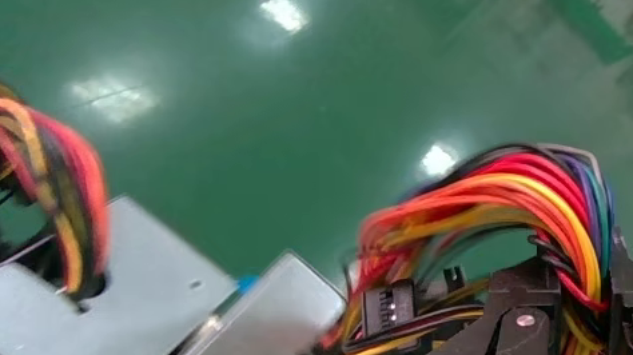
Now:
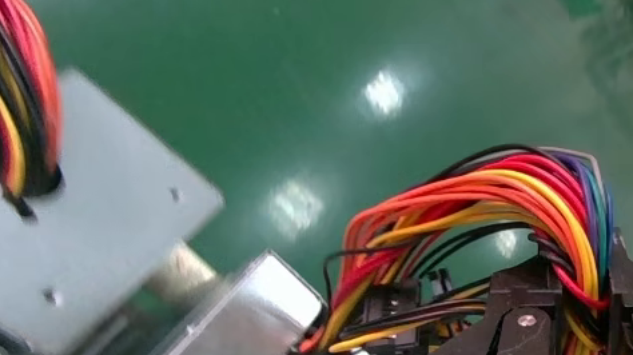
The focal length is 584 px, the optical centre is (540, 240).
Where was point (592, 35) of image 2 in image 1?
[628, 77]
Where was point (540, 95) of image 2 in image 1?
[582, 142]
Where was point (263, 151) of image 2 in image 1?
[325, 233]
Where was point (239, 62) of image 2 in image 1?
[297, 156]
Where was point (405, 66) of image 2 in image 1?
[447, 135]
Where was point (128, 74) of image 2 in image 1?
[203, 181]
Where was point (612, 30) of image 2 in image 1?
out of view
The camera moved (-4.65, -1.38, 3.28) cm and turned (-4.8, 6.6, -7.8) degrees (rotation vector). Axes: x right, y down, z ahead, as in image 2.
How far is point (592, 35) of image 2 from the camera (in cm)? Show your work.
Same point in image 1: (628, 77)
Lens distortion: small
Without the rotation = (628, 77) rotated by (4.8, -6.6, 7.8) degrees = (587, 35)
Disparity in x = 587 − 592 = -5 px, too small to triangulate
Depth ≈ 425.1 cm
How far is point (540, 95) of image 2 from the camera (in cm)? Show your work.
Same point in image 1: (582, 142)
Lens distortion: small
Without the rotation = (582, 142) rotated by (4.8, -6.6, 7.8) degrees = (531, 93)
Disparity in x = 531 − 540 = -9 px, too small to triangulate
Depth ≈ 301.2 cm
